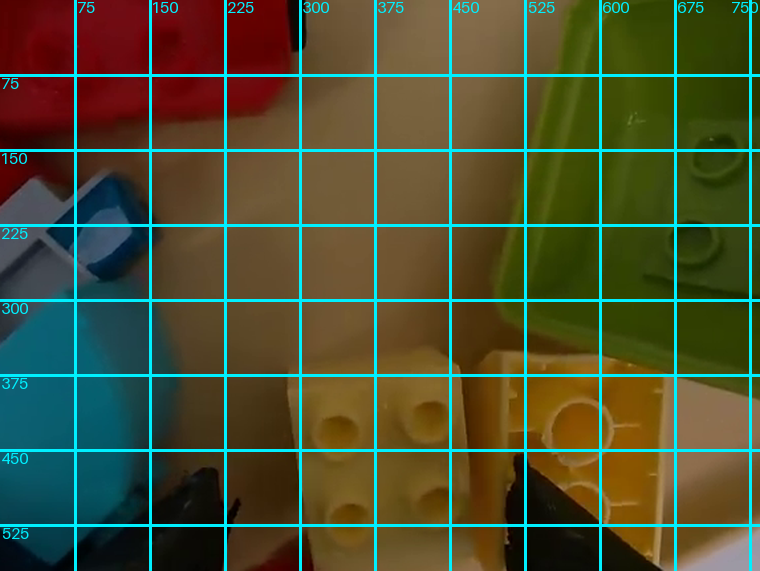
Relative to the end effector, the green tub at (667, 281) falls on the right.
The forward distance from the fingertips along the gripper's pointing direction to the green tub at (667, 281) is 1 inch.
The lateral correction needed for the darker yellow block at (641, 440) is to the right.
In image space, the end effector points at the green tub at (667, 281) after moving up.
